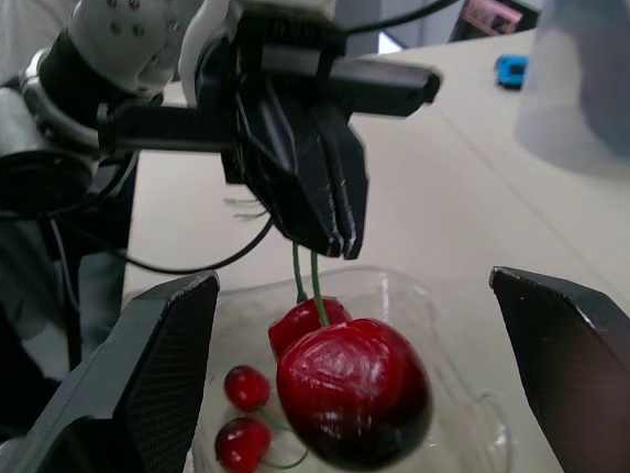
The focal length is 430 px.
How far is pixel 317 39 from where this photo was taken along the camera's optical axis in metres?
0.132

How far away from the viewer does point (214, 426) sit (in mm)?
277

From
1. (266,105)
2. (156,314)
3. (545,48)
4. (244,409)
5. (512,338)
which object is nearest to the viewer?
(156,314)

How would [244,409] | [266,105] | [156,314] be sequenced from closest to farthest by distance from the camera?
[156,314] < [266,105] < [244,409]

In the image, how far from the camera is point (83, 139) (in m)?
0.260

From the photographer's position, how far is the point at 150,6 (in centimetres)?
20.7

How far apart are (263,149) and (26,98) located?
0.705ft

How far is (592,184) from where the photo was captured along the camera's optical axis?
438 mm

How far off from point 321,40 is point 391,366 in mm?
98

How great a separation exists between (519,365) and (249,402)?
21.2 cm

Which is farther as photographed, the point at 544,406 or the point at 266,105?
the point at 266,105

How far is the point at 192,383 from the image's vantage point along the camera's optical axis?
0.080m

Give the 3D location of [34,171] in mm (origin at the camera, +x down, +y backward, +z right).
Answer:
(-39, -258, -167)

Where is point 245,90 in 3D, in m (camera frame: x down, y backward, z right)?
(-0.044, -0.133, -0.021)

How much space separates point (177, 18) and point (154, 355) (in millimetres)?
198

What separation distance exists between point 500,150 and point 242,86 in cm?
43.1

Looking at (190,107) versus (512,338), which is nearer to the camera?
(512,338)

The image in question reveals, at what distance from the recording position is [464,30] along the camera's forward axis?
3.225ft

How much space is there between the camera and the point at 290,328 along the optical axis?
0.331 ft

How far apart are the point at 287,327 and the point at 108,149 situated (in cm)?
9.1

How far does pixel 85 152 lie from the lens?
27.2cm

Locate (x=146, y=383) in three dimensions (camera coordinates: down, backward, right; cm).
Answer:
(2.1, -6.1, -2.4)

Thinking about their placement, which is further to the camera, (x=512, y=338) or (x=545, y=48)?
(x=545, y=48)
